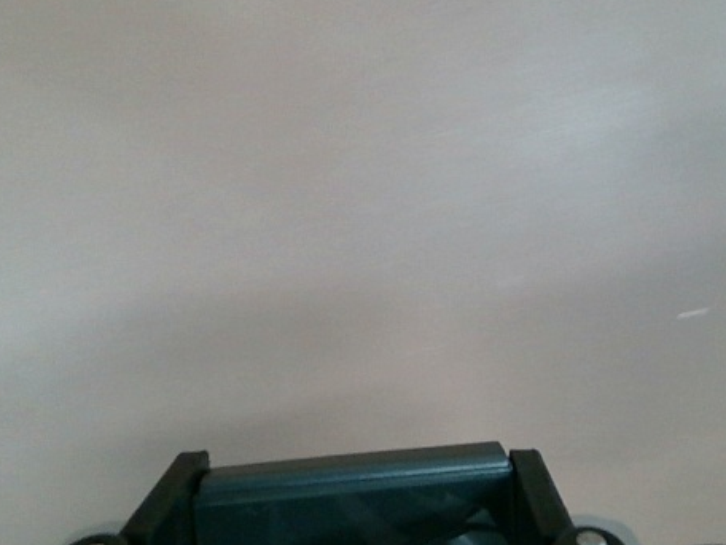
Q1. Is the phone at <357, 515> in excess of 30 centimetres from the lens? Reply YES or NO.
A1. NO.

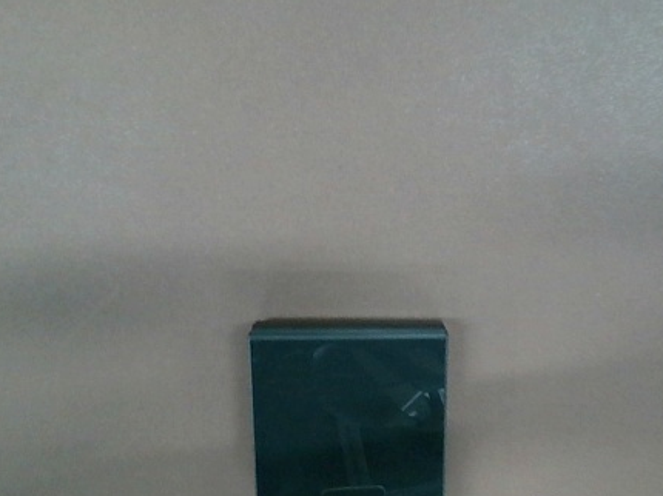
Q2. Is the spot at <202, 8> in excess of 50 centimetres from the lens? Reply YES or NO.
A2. NO.

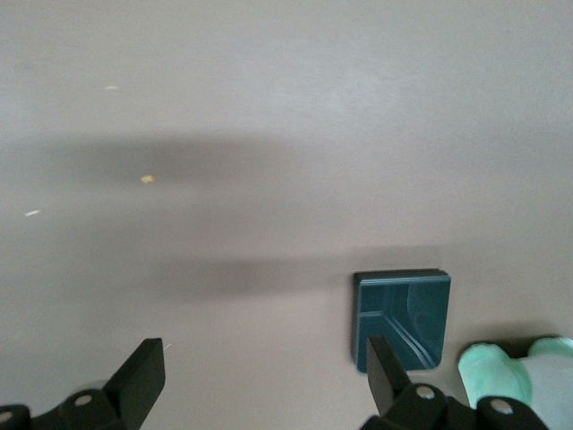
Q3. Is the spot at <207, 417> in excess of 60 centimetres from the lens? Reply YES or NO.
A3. NO.

